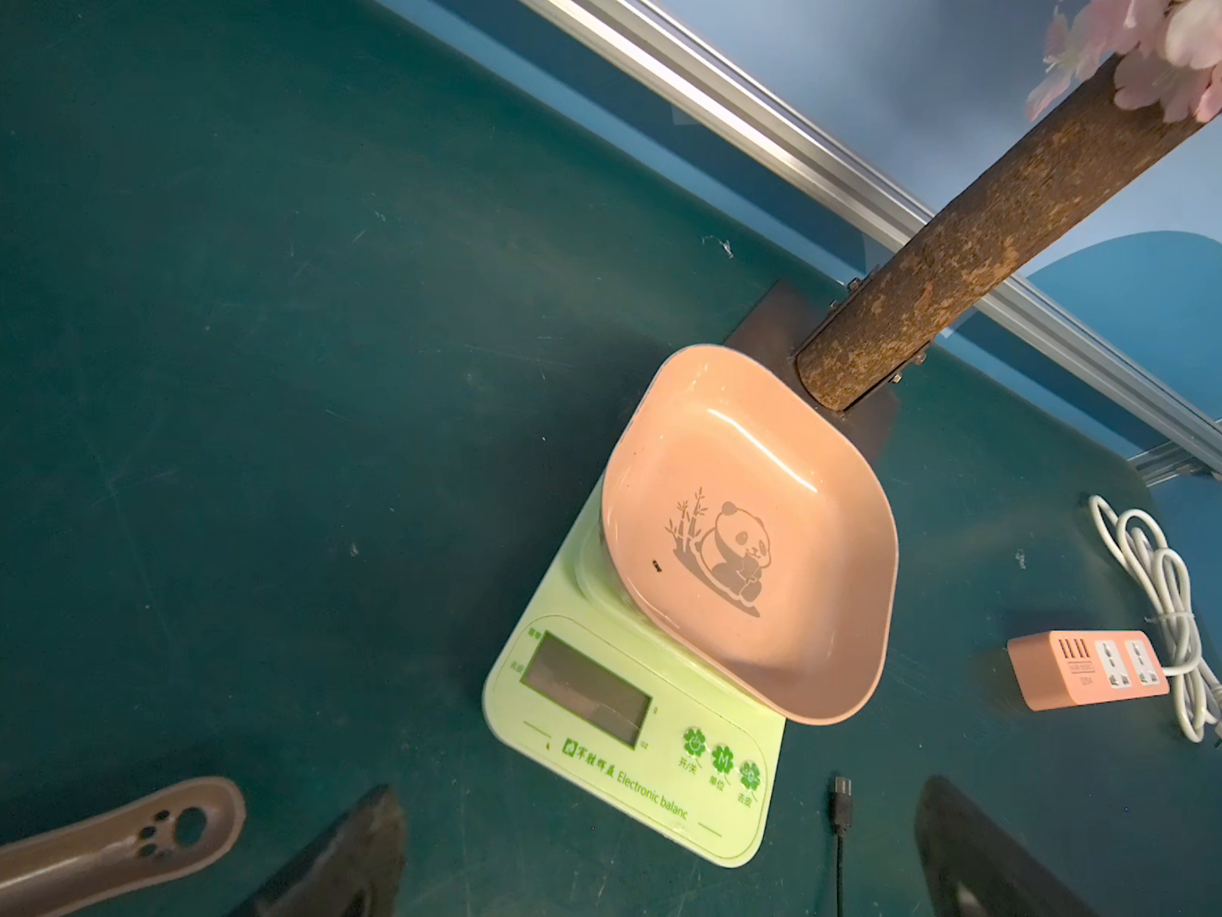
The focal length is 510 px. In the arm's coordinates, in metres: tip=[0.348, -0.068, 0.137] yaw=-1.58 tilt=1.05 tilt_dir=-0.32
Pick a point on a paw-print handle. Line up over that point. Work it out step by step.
Paw-print handle: pixel (95, 850)
Going straight down, the gripper lands at: (502, 790)
Offset right in the image ≈ -0.107 m
Offset up in the image ≈ -0.013 m
Image right, in the arm's axes = (cos(yaw), sin(yaw)) = (cos(-1.58), sin(-1.58)) = (-0.009, -1.000)
Image up, in the arm's axes = (-sin(yaw), cos(yaw)) = (1.000, -0.009)
Move = offset right · image right + offset up · image up = -0.107 · (-0.009, -1.000) + (-0.013) · (1.000, -0.009) = (-0.012, 0.107) m
Target = tip + move = (0.348, -0.068) + (-0.012, 0.107) = (0.336, 0.039) m
Distance to move = √((-0.012)² + 0.107²) = 0.108 m
Lined up to begin with (within 0.02 m)? 0.108 ≥ 0.02, so no
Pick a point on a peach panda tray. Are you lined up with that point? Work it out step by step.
Peach panda tray: pixel (752, 540)
Going straight down, the gripper lands at: (502, 790)
Offset right in the image ≈ 0.096 m
Offset up in the image ≈ 0.099 m
Image right, in the arm's axes = (cos(yaw), sin(yaw)) = (cos(-1.58), sin(-1.58)) = (-0.009, -1.000)
Image up, in the arm's axes = (-sin(yaw), cos(yaw)) = (1.000, -0.009)
Move = offset right · image right + offset up · image up = 0.096 · (-0.009, -1.000) + 0.099 · (1.000, -0.009) = (0.098, -0.097) m
Target = tip + move = (0.348, -0.068) + (0.098, -0.097) = (0.446, -0.165) m
Distance to move = √(0.098² + (-0.097)²) = 0.138 m
Lined up (within 0.02 m)? 0.138 ≥ 0.02, so no
